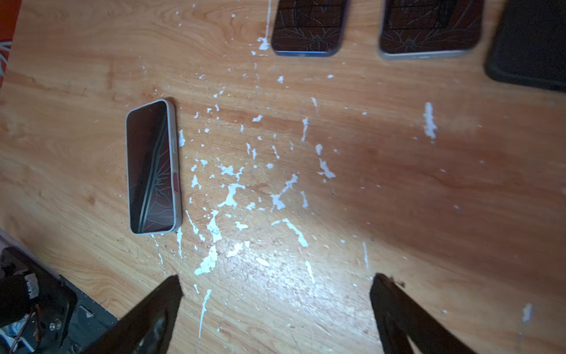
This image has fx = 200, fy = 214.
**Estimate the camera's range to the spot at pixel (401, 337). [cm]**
It's roughly 7.9 centimeters from the lens.

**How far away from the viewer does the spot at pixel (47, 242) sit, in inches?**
Looks like 12.3 inches.

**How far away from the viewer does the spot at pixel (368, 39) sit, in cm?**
It's about 18.2 centimeters away.

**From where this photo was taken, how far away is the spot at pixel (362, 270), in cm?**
It's roughly 17.0 centimeters from the lens.

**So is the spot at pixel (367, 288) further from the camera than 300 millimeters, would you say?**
No

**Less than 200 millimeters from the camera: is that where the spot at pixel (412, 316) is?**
Yes

